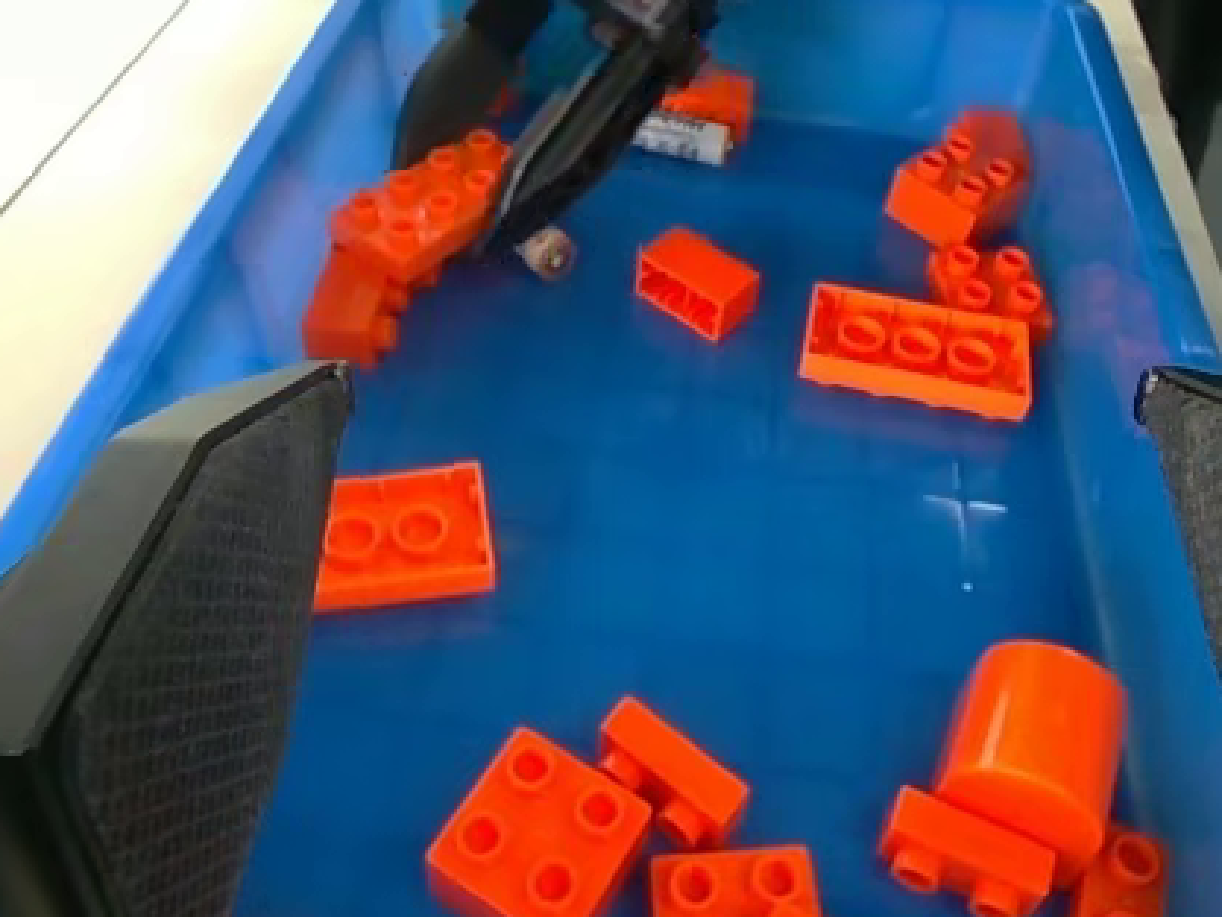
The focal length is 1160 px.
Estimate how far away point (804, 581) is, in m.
0.27
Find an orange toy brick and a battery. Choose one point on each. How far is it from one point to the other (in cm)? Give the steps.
Orange toy brick: pixel (540, 845), depth ~ 20.8 cm
Battery: pixel (678, 136), depth ~ 37.2 cm
Gap in the image plane ~ 15.6 cm
Depth gap = 37.2 - 20.8 = 16.4 cm
Total distance = sqrt(gap in the image plane**2 + depth gap**2) = sqrt(15.6**2 + 16.4**2) = 22.6 cm
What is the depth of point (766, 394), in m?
0.31
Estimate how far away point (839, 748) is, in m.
0.24
